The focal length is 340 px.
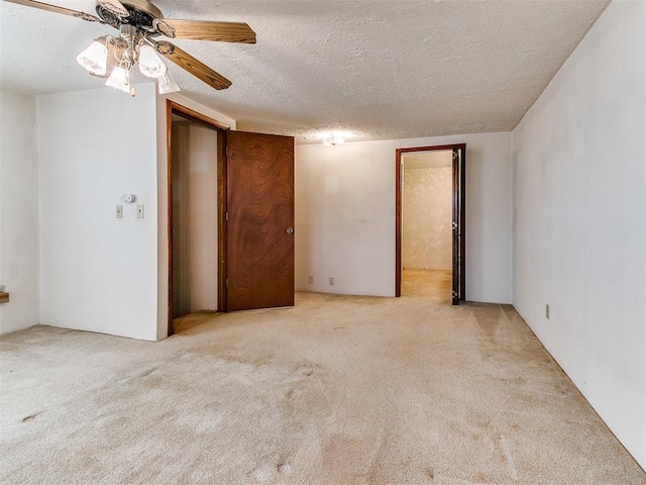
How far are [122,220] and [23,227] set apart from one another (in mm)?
1076

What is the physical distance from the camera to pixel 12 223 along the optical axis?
10.3 ft

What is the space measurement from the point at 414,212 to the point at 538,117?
179 inches

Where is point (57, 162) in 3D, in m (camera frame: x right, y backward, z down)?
(-2.53, -3.27, -0.76)

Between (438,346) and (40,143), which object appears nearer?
(438,346)

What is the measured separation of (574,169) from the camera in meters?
2.13

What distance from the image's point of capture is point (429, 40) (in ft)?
6.79

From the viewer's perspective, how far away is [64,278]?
3.29 meters

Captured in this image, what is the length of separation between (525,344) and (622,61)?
210cm

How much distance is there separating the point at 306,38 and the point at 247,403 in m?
2.14

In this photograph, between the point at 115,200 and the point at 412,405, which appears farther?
the point at 115,200

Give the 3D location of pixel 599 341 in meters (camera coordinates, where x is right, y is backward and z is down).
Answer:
(1.45, -1.80, 0.52)

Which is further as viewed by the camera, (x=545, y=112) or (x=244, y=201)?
(x=244, y=201)

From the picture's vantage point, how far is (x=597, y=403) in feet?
5.93

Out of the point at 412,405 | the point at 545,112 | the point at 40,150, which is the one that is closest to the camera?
the point at 412,405

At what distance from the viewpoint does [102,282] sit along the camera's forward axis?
3.13m

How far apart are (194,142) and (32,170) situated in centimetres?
153

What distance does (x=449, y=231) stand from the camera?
7297 millimetres

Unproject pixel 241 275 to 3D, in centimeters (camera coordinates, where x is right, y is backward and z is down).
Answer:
(-92, -389, 37)

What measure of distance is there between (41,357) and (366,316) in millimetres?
2830

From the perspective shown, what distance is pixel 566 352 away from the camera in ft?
7.41

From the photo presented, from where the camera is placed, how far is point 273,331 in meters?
3.20

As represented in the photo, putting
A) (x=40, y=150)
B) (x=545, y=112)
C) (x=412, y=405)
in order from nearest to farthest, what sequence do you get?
(x=412, y=405) < (x=545, y=112) < (x=40, y=150)
